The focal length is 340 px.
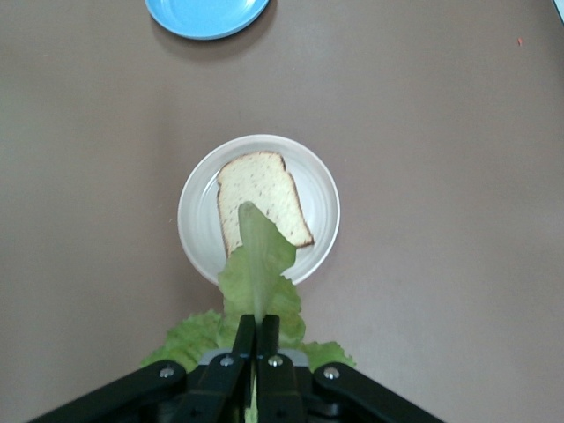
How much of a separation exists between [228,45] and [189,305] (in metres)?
0.37

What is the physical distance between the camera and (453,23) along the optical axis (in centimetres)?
48.2

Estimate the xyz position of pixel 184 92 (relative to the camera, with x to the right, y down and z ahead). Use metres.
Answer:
(-0.143, -0.173, 0.489)

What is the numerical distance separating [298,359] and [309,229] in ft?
0.95

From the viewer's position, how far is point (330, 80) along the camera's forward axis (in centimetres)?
47.6

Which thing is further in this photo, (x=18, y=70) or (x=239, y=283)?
(x=18, y=70)

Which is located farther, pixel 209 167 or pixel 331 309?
pixel 209 167

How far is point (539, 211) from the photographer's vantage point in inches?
16.25

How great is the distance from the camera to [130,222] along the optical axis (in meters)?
0.45

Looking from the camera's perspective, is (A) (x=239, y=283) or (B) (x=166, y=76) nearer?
(A) (x=239, y=283)

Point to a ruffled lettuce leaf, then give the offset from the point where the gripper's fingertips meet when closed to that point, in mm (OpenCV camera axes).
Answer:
(256, 264), offset (-2, -35, -4)

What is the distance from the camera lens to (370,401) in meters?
0.10

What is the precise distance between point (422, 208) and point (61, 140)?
1.666 feet

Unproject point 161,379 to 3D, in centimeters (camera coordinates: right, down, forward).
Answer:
(-3.8, 5.2, 10.6)

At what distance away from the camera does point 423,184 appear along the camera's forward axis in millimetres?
431

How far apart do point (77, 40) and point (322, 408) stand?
24.78 inches

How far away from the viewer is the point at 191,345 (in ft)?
0.53

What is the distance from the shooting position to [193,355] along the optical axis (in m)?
0.16
